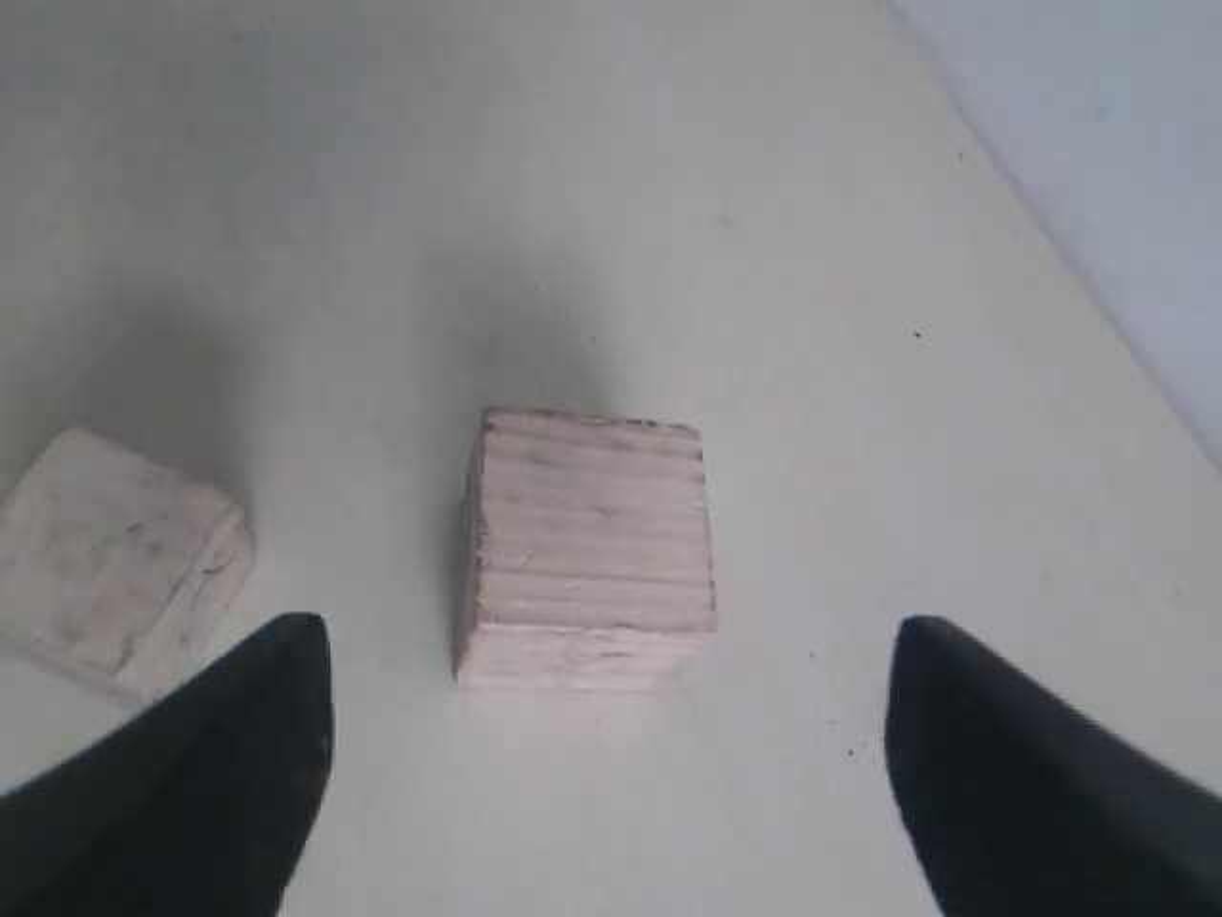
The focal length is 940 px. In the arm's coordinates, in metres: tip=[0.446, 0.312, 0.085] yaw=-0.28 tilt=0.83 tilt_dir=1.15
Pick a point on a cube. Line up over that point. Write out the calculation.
Cube: pixel (587, 591)
Spot straight below the gripper: (523, 769)
Offset right in the image: about 0.007 m
Offset up in the image: about 0.028 m
Image right, in the arm's axes = (cos(yaw), sin(yaw)) = (cos(-0.28), sin(-0.28)) = (0.961, -0.276)
Image up, in the arm's axes = (-sin(yaw), cos(yaw)) = (0.276, 0.961)
Move = offset right * image right + offset up * image up = 0.007 * (0.961, -0.276) + 0.028 * (0.276, 0.961) = (0.014, 0.025) m
Target = tip + move = (0.446, 0.312) + (0.014, 0.025) = (0.460, 0.337) m
Distance to move = sqrt(0.014^2 + 0.025^2) = 0.029 m
Already lined up (within 0.02 m)? 0.029 >= 0.02, so no
